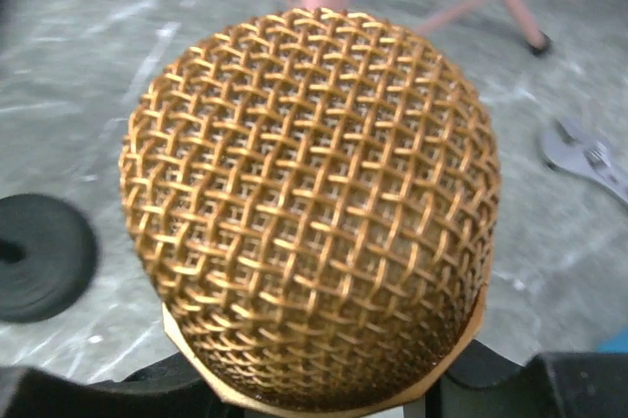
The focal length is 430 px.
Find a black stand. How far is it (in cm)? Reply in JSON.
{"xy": [25, 243], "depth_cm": 35.7}
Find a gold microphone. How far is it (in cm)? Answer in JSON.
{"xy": [311, 167], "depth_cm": 6.3}
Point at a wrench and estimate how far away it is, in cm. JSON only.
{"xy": [575, 150], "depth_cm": 41.7}
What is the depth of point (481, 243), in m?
0.07
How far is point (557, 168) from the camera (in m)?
0.42
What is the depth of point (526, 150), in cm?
42.7
